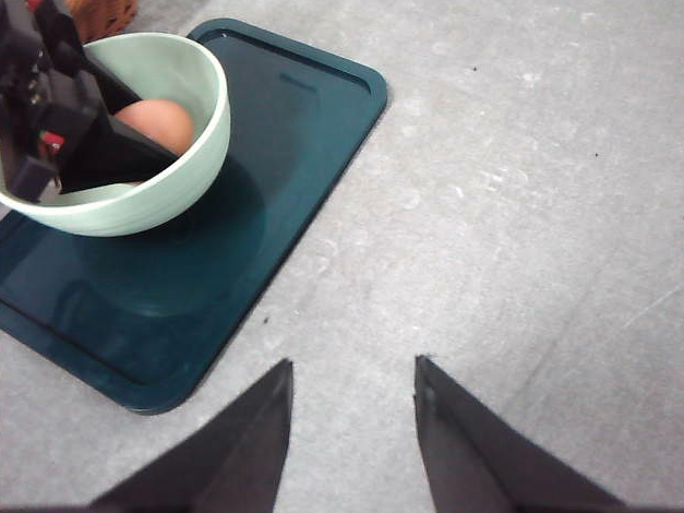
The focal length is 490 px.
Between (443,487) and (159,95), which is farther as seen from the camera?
(159,95)

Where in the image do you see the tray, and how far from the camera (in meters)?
[322, 116], 0.339 meters

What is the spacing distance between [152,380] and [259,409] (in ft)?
0.606

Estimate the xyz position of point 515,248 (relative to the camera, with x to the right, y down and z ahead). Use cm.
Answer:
(10.3, -0.5, 29.1)

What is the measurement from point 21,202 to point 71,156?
0.031 metres

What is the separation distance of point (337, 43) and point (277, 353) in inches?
9.63

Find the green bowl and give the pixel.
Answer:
(158, 203)

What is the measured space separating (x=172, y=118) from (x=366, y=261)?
0.448 feet

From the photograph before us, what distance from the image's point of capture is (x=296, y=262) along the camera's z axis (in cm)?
29.2

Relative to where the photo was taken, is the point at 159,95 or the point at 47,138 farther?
the point at 159,95

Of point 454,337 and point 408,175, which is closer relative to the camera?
point 454,337

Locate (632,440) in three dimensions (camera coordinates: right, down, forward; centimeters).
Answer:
(14.2, 9.0, 24.0)

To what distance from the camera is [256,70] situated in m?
0.362

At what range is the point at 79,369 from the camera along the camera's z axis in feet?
0.844

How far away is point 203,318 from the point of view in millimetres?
273

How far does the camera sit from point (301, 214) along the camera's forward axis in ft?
0.977

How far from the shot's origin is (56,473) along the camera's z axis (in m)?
0.242

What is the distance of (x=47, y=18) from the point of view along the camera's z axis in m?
0.237

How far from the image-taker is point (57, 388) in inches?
10.28
